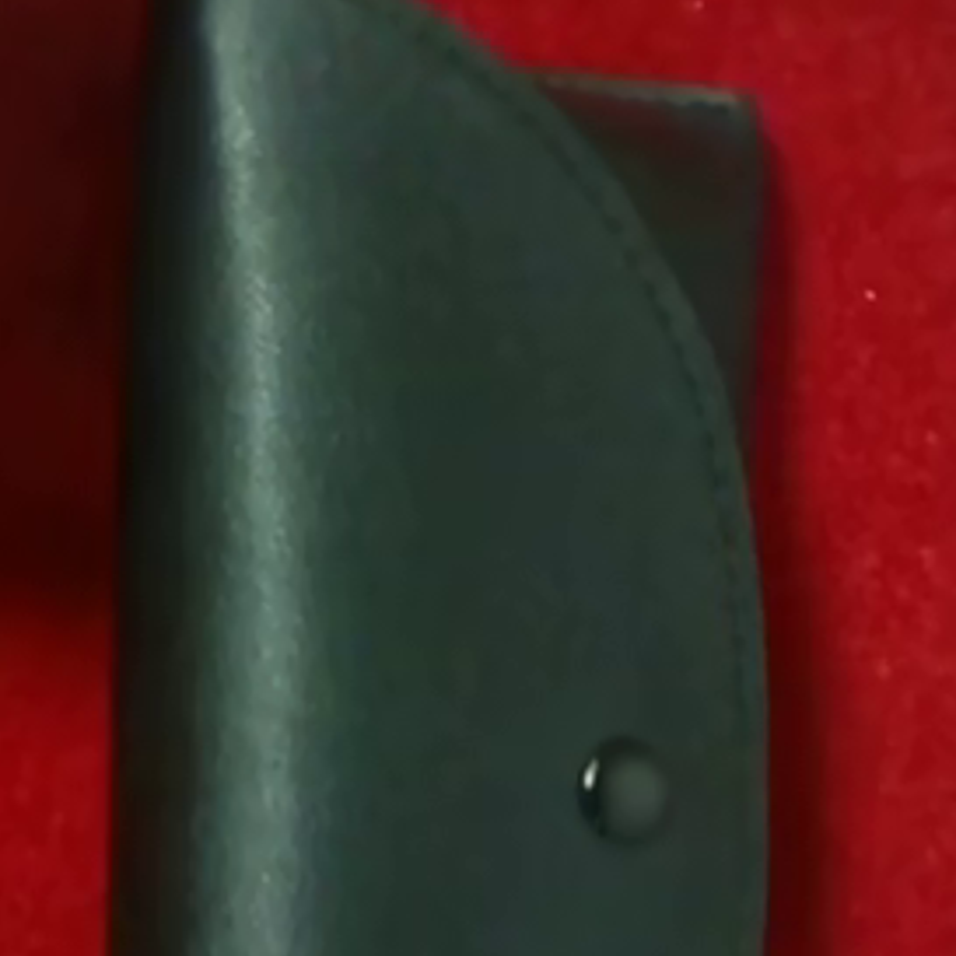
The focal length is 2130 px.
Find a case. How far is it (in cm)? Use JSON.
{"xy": [435, 782], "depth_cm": 20.2}
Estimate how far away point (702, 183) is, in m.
0.240
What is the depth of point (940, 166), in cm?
25.5
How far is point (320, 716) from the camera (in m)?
0.201
